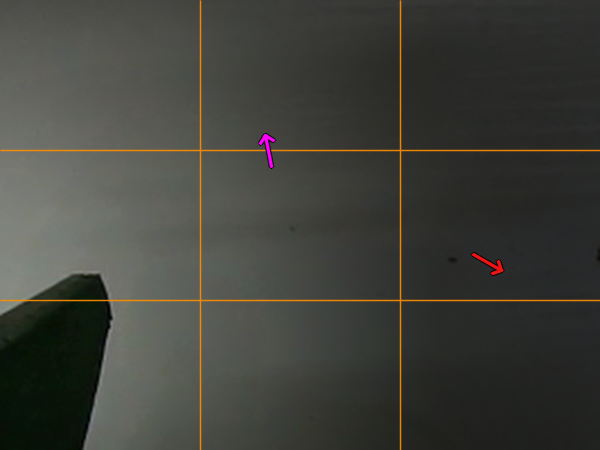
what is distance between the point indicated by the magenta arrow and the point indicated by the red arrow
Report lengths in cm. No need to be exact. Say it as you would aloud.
Seven centimetres

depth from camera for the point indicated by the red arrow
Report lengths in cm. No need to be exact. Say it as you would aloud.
Twenty-two centimetres

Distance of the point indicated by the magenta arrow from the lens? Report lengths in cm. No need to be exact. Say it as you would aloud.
Twenty-two centimetres

